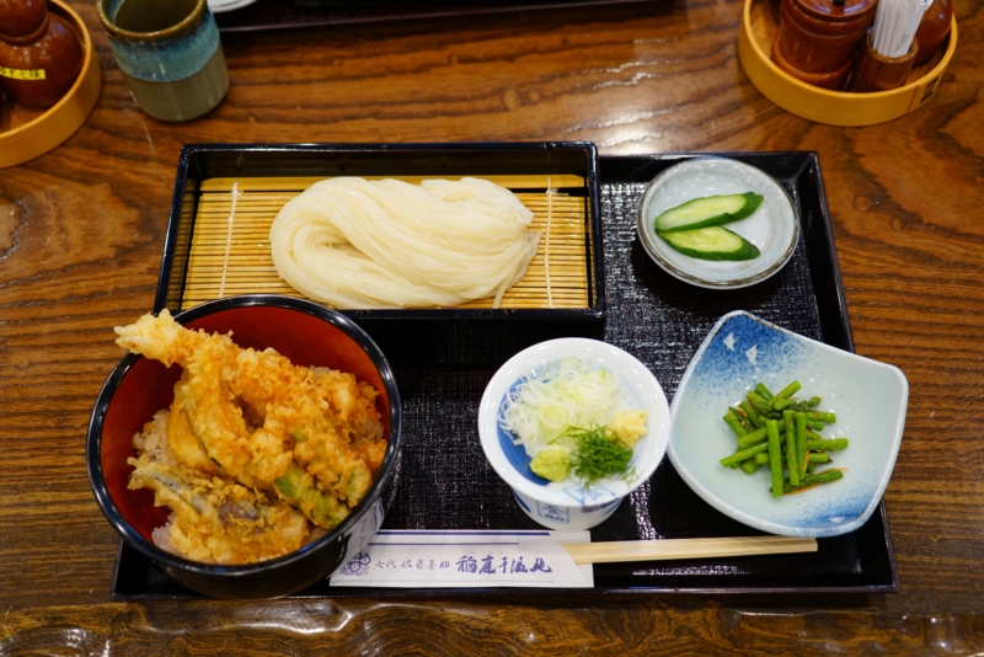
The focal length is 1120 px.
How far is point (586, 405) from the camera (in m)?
0.558
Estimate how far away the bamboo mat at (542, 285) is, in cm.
66.9
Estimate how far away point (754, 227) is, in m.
0.668
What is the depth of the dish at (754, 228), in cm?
68.4
